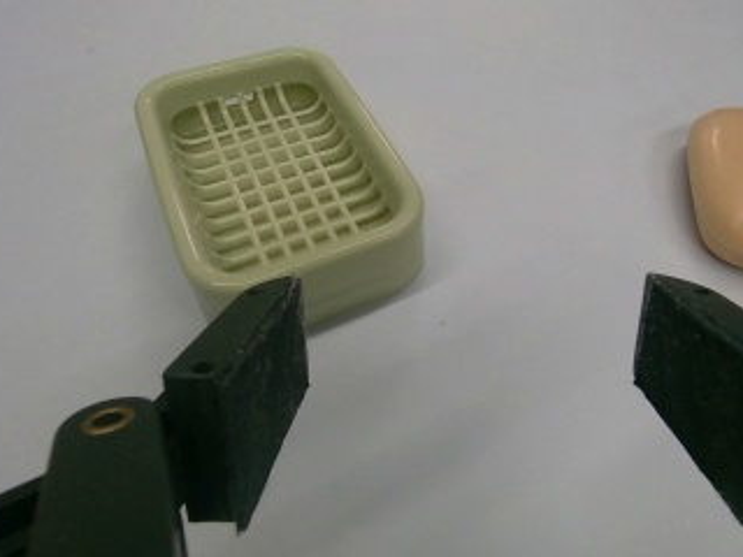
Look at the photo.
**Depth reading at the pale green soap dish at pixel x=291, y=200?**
18.9 centimetres

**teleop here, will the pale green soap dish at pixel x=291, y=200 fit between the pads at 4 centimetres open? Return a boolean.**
false

